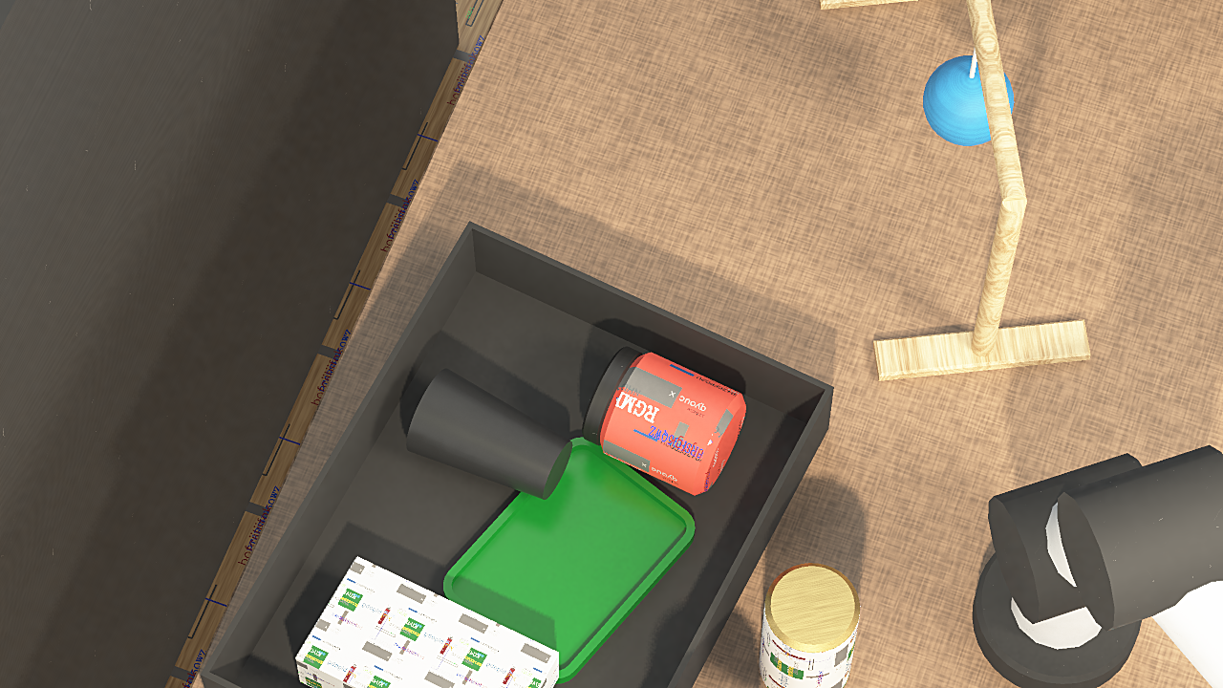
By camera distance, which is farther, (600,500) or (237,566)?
(237,566)

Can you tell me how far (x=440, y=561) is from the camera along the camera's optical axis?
2.49m

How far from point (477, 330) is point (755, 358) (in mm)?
226

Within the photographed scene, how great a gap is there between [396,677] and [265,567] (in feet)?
0.40

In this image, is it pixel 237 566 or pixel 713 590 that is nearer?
pixel 713 590

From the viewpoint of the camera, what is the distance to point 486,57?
2.67 meters

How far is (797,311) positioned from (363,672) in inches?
17.55

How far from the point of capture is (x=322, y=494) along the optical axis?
8.049 feet

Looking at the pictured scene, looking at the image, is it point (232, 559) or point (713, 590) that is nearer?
point (713, 590)

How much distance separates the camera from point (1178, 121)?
8.676ft

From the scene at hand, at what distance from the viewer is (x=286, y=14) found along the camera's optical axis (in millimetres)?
2967

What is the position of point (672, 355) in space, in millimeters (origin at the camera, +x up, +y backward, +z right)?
(-9, -2547, 45)

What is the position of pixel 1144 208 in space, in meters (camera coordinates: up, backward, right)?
(0.104, -2.612, 0.409)

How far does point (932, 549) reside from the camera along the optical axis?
98.15 inches

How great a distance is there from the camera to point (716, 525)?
2499 mm

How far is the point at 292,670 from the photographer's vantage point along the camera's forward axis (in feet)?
8.05

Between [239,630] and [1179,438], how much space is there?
0.71 m
